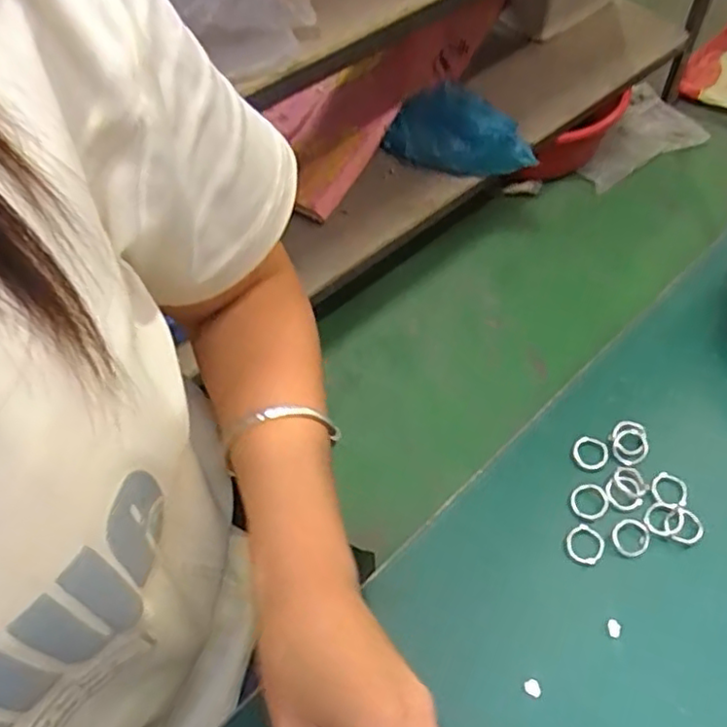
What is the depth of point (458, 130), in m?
1.159
